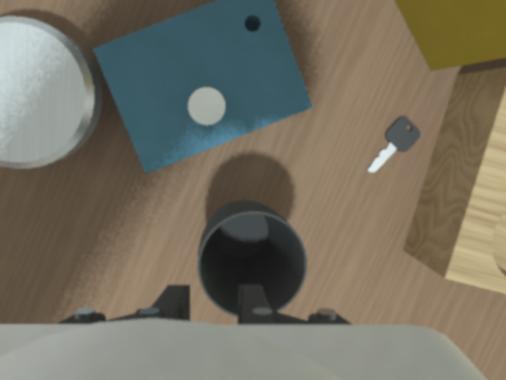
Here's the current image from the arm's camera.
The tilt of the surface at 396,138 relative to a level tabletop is 2°.
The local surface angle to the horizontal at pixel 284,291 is 89°.
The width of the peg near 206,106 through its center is 0.8 inches.
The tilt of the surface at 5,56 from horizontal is 0°.
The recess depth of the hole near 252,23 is 0.7 inches.
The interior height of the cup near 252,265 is 3.3 inches.
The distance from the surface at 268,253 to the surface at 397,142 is 4.4 inches.
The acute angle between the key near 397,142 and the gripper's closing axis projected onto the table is 47°.
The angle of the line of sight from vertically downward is 9°.
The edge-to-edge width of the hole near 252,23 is 0.4 inches.
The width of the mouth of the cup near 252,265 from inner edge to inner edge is 2.1 inches.
